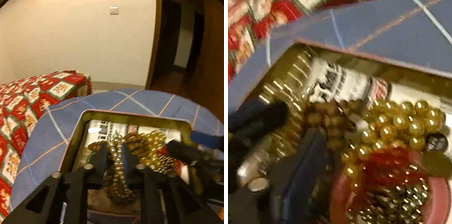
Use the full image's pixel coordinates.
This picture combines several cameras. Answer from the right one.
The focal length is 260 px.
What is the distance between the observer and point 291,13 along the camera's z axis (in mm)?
386

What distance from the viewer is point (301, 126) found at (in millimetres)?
175

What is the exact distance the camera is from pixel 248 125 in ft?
0.480

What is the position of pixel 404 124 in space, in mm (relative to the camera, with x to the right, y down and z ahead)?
(41, 9, 162)

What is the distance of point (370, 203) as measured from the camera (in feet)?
0.512

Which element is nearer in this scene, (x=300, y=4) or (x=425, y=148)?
(x=425, y=148)

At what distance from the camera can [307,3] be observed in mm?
383

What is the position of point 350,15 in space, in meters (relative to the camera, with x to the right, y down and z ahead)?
(0.011, -0.113, 0.288)

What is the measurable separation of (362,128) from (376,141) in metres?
0.014

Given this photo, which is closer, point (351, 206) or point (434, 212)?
point (434, 212)

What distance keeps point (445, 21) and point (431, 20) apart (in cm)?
1.4

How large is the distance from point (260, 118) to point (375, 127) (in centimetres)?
7.4

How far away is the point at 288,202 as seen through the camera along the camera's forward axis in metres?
0.081

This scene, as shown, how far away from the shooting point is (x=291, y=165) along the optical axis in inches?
3.79

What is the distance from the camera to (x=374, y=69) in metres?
0.191

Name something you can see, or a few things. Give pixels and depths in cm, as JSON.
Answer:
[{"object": "pink bowl", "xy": [439, 205], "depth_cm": 13.7}]

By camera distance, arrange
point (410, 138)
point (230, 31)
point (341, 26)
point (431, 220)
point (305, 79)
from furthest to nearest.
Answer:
point (230, 31) > point (341, 26) > point (305, 79) > point (410, 138) > point (431, 220)

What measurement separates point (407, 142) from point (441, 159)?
2.6 centimetres
